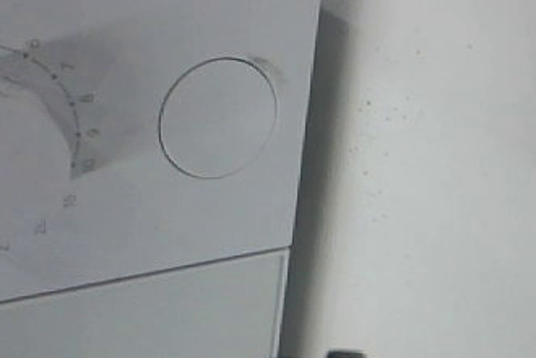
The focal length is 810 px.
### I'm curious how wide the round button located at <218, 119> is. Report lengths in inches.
1.3 inches

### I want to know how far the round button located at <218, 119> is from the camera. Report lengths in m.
0.217 meters

